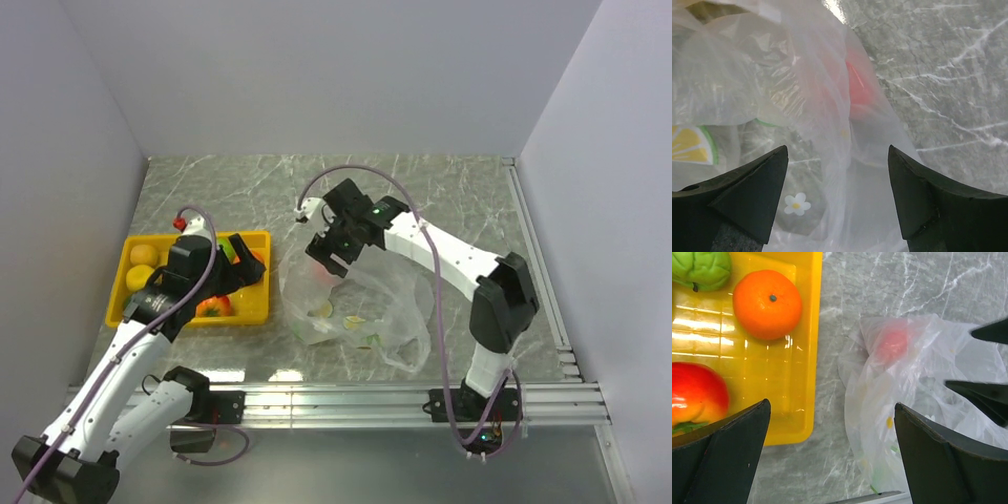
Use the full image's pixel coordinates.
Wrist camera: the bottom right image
Q1. In this picture, how far from the camera is point [829, 500]? Answer in a sentence.
A1. Point [829, 500] is at a depth of 13.7 inches.

Q2. which is nearer, point [903, 406] or the red fruit at [692, 393]
Answer in a sentence.
A2. Depth-wise, of point [903, 406] and the red fruit at [692, 393], the nearer is point [903, 406].

Q3. Looking at this photo, what's the depth of the orange at [767, 304]? Answer in a sentence.
A3. The image puts the orange at [767, 304] at a depth of 8.7 inches.

Q4. How far away from the viewer does the wrinkled green fruit at [696, 266] sit? Answer in a sentence.
A4. The wrinkled green fruit at [696, 266] has a depth from the camera of 8.0 inches.

Q5. the depth at point [840, 423]? Answer in a sentence.
A5. The depth of point [840, 423] is 13.7 inches.

Q6. Between the orange at [767, 304] and point [790, 500], what's the distance? Answer in a sentence.
A6. Taking depth into account, the orange at [767, 304] and point [790, 500] are 10.9 inches apart.

Q7. Distance of point [822, 482] from the lens? Answer in a sentence.
A7. The camera is separated from point [822, 482] by 13.4 inches.

Q8. Tell me the distance from the viewpoint to point [790, 500]. Answer in a sentence.
A8. The distance between the camera and point [790, 500] comes out to 12.5 inches.

